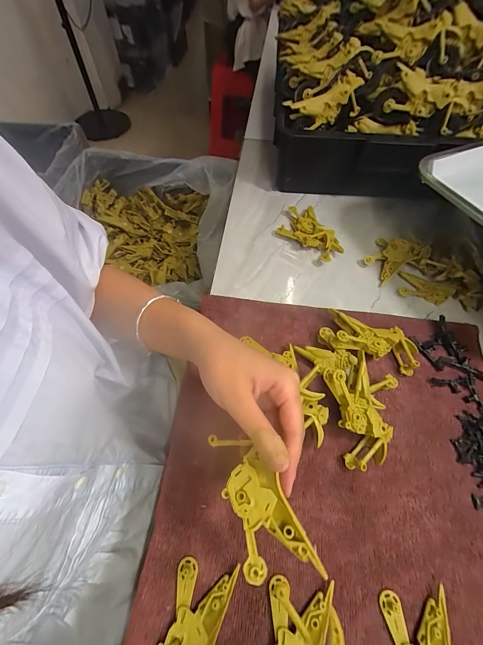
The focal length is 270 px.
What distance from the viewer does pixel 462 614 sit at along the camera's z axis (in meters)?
0.212

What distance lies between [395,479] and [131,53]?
9.310ft

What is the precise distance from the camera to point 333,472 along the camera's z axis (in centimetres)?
26.2

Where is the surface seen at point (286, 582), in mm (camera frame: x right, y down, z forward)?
(36, 210, 221)

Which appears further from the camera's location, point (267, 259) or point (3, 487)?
point (267, 259)

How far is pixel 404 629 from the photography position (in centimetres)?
20.5

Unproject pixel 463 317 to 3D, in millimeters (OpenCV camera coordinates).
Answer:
(287, -6, 352)

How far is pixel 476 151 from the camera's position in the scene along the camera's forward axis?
34.5 centimetres

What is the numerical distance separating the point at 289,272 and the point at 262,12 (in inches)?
48.68

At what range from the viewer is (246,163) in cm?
50.4

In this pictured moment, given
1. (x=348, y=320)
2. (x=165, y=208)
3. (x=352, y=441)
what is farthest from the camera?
(x=165, y=208)

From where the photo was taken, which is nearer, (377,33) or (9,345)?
(9,345)

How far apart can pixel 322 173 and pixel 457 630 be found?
539 millimetres

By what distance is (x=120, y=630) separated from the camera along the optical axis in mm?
306

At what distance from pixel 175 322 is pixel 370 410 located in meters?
0.202

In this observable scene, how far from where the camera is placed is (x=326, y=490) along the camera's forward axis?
25.5cm

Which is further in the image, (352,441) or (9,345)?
(352,441)

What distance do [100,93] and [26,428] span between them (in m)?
2.510

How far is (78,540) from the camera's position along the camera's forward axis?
23.5cm

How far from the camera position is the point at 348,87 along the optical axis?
349mm

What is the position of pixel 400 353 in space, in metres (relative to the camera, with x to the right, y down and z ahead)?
(0.185, 0.036, 0.317)

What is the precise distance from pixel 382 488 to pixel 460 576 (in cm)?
7.7

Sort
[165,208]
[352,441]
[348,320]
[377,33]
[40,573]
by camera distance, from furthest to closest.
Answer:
[165,208], [377,33], [348,320], [352,441], [40,573]
